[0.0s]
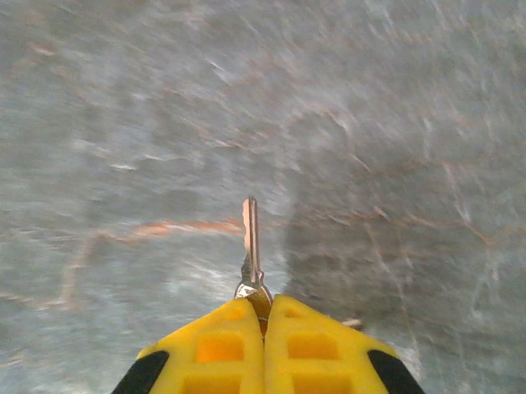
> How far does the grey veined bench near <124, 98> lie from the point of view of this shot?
139 mm
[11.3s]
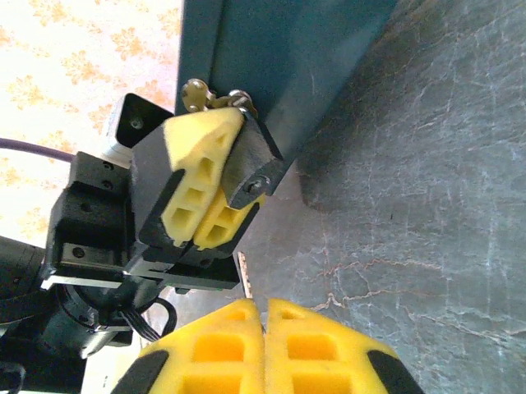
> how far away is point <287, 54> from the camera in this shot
136 mm
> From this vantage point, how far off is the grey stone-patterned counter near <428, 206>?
144 mm
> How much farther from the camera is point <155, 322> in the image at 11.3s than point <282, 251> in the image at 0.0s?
369 mm
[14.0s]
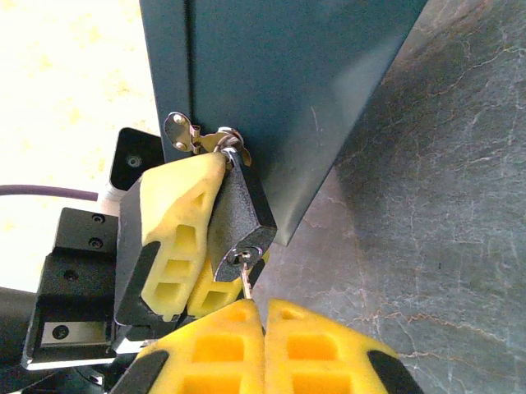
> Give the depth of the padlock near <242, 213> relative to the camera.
103 mm
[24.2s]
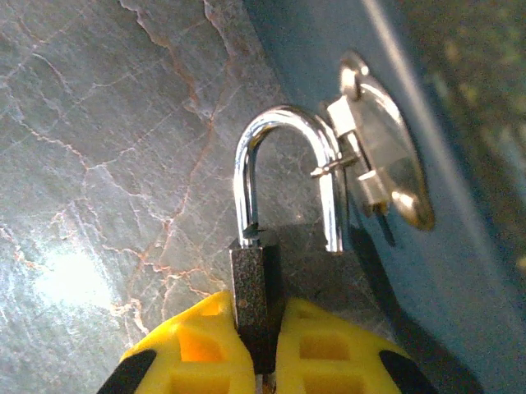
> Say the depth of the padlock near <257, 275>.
75 mm
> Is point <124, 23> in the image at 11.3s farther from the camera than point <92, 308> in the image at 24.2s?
yep
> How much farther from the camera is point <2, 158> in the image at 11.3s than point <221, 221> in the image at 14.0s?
416 mm
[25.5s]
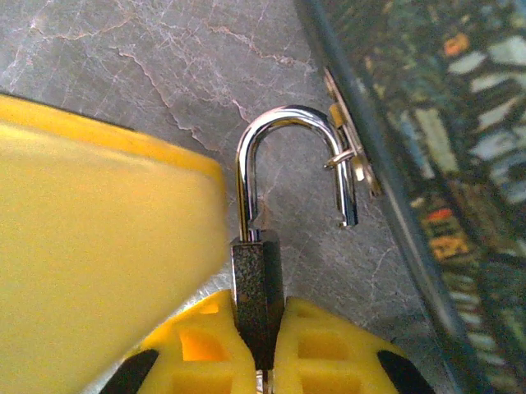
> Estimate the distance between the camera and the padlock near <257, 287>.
78 mm
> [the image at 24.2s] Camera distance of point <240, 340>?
69 mm
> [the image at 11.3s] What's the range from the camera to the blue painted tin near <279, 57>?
137 mm
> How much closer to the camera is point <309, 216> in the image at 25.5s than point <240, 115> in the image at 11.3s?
28 mm
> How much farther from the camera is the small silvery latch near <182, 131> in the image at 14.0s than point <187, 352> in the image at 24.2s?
66 mm
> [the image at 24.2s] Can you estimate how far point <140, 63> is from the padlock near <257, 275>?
78 mm
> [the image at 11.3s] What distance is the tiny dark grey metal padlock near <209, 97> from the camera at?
158 mm
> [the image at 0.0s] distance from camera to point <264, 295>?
93 mm
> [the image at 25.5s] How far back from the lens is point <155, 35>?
143 mm
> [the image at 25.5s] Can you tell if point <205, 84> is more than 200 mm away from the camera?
nope
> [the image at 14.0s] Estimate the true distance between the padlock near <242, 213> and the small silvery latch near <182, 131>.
52 mm
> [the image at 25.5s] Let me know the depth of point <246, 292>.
78 mm
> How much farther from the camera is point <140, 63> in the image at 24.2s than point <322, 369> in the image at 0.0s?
46 mm
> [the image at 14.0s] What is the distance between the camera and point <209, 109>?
121 mm
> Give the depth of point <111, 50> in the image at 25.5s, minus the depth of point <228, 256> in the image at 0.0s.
24 mm
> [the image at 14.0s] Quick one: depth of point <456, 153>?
143 mm
